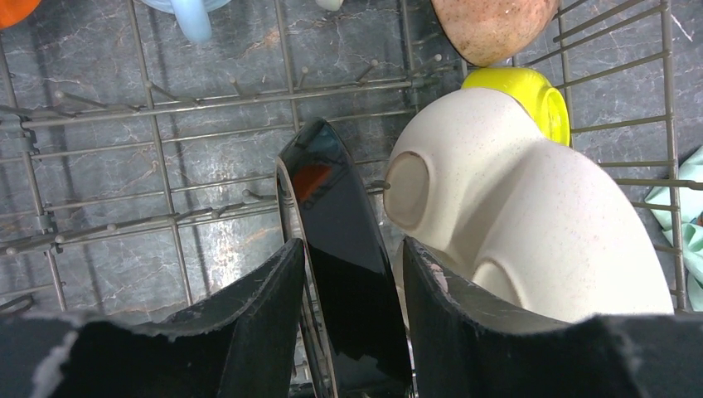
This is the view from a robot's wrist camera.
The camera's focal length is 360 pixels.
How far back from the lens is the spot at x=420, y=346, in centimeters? Relative to the camera, the spot at x=420, y=346 sits at a depth of 10.7cm.
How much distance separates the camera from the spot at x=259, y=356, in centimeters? The distance between the lens and the spot at x=259, y=356 is 7.8cm.
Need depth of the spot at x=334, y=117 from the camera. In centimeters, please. In camera coordinates, the spot at x=334, y=117 has a depth of 33.7cm.
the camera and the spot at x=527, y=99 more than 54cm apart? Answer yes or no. no
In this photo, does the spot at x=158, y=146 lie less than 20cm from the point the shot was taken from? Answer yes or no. no
